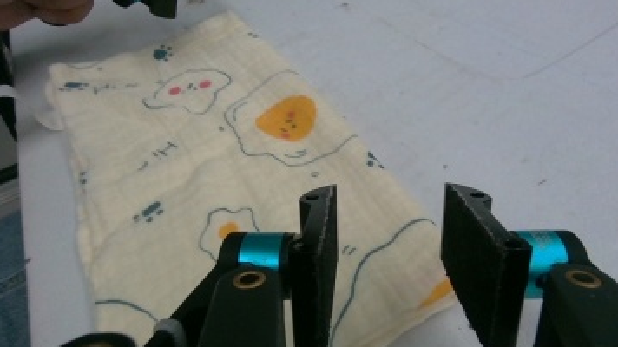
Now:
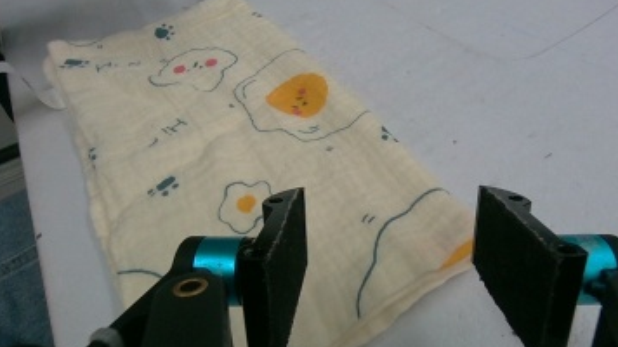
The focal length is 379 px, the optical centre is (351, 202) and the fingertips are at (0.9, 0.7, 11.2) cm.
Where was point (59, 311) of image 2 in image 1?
[40, 339]
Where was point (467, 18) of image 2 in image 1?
[465, 35]
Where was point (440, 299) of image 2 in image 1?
[418, 338]
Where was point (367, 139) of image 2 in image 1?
[352, 165]
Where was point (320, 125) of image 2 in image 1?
[307, 150]
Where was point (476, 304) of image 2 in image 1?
[458, 344]
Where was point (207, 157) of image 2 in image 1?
[193, 181]
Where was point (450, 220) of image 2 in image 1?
[432, 254]
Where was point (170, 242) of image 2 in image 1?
[150, 270]
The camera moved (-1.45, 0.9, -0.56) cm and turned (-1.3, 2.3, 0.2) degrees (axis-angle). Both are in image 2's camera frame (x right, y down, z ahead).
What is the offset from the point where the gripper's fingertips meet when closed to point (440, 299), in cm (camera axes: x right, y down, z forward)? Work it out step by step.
Same point in image 1: (418, 338)
Lens distortion: small
Corrected for the turn = (418, 338) rotated by (1.3, -2.3, -0.2) degrees = (402, 327)
Disparity in x = 402 - 440 = -38 px
Pixels from centre = 402 - 351 = 51 px
Depth = (focal length * move right - pixels from centre * move ahead) / disparity = (379 * (-1.45) - 51 * (-0.56)) / (-38) = (-549.55 - (-28.56)) / (-38) = -520.99 / (-38) = 13.7 cm
Right of the camera = (x - centre x) * depth / focal length = (440 - 351) * 13.7 / 379 = 3.2 cm
Down from the camera = (y - centre y) * depth / focal length = (299 - 202) * 13.7 / 379 = 3.5 cm
From the fingertips = (right, down, depth) - fingertips = (3.2, 3.5, 13.7) - (0.9, 0.7, 11.2) = (2.3, 2.8, 2.5) cm
If I closed now, would that point be between the fingertips? no
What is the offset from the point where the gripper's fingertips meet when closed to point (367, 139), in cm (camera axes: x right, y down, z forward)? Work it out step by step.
Same point in image 1: (352, 165)
Lens distortion: small
Corrected for the turn = (352, 165) rotated by (1.3, -2.3, -0.2) degrees = (337, 156)
Disparity in x = 337 - 367 = -30 px
Pixels from centre = 337 - 351 = -14 px
Depth = (focal length * move right - pixels from centre * move ahead) / disparity = (379 * (-1.45) - (-14) * (-0.56)) / (-30) = (-549.55 - 7.84) / (-30) = -557.39 / (-30) = 18.6 cm
Right of the camera = (x - centre x) * depth / focal length = (367 - 351) * 18.6 / 379 = 0.8 cm
Down from the camera = (y - centre y) * depth / focal length = (139 - 202) * 18.6 / 379 = -3.1 cm
From the fingertips = (right, down, depth) - fingertips = (0.8, -3.1, 18.6) - (0.9, 0.7, 11.2) = (-0.1, -3.8, 7.4) cm
If I closed now, would that point be between the fingertips? no
